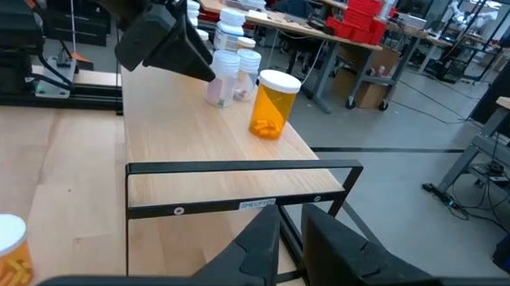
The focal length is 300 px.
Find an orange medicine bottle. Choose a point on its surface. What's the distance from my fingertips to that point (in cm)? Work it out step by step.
Where the fingertips would meet: at (288, 215), depth ~ 10.9 cm
Orange medicine bottle: at (280, 85), depth ~ 29.6 cm
Ahead = object depth - fingertip depth = 29.6 - 10.9 = 18.7 cm
Right of the fingertips ~ 1.0 cm
Down from the fingertips ~ -9.9 cm
Straight-line distance = sqrt(ahead**2 + right**2 + down**2) = sqrt(18.7**2 + 1.0**2 + (-9.9)**2) = 21.2 cm
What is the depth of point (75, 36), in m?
2.934
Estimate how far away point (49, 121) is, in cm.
49.2
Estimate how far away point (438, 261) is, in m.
1.711
